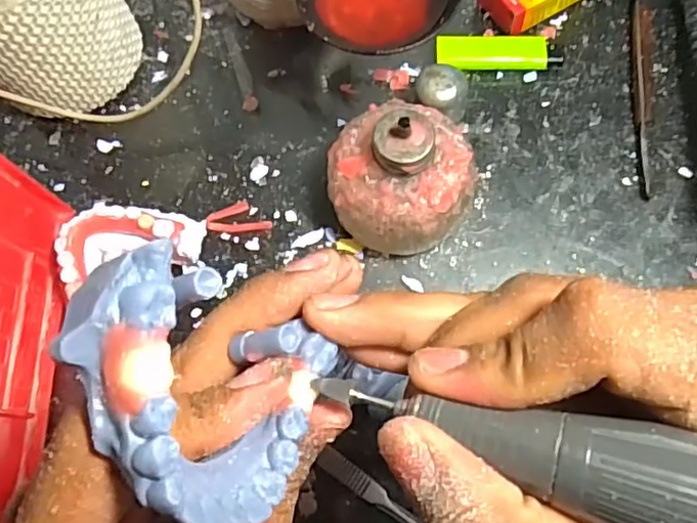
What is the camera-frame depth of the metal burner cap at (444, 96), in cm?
34.8
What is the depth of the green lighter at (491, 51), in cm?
37.0
